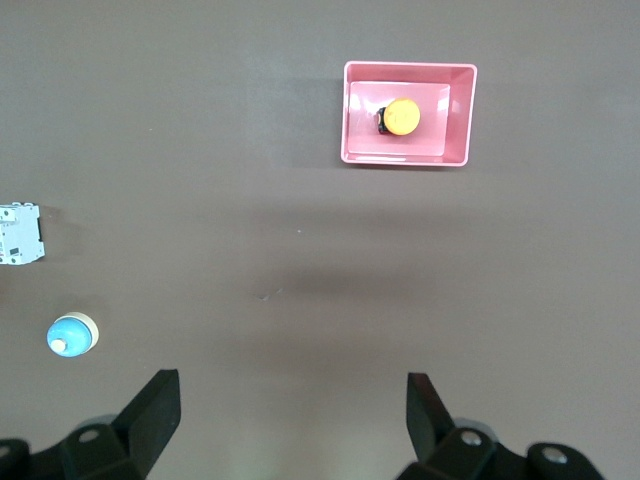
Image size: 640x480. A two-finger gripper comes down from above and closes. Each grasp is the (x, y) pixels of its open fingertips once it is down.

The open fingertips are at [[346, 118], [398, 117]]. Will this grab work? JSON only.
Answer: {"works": false, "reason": "finger_hits_object"}

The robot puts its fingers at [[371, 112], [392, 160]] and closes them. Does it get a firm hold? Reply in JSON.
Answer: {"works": false, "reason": "slips"}

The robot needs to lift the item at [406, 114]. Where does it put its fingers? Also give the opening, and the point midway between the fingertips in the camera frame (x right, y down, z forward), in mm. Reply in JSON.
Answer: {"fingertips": [[387, 93], [407, 142]], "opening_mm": 60, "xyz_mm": [87, -143, 447]}

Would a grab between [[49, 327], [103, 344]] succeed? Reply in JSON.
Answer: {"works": true}

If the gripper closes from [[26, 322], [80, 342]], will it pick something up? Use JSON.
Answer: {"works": false, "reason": "finger_hits_object"}

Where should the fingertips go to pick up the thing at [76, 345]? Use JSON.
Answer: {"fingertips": [[58, 311], [95, 353]]}

